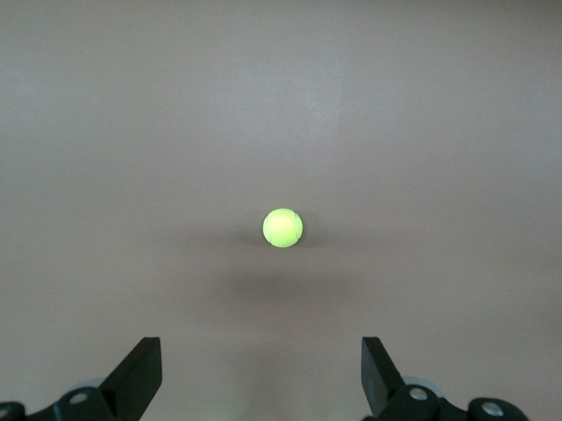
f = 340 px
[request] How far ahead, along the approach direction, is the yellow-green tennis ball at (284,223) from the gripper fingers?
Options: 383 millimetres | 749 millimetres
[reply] 383 millimetres
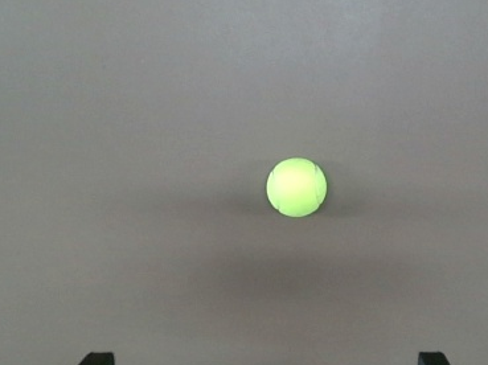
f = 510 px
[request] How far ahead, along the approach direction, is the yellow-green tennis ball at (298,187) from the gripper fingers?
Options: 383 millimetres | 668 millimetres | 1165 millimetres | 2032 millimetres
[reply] 383 millimetres
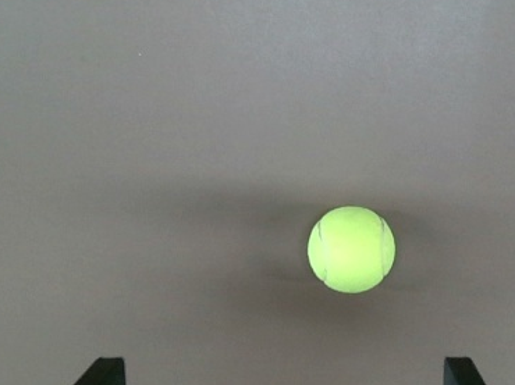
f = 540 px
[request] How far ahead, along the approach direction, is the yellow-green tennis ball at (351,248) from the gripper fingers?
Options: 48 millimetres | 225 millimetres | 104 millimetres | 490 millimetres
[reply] 225 millimetres
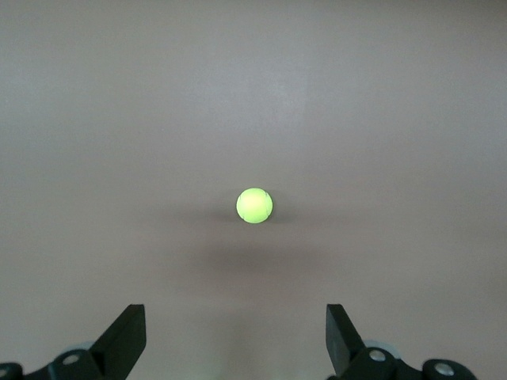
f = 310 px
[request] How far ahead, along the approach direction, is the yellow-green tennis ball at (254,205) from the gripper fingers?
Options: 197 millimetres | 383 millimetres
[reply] 383 millimetres
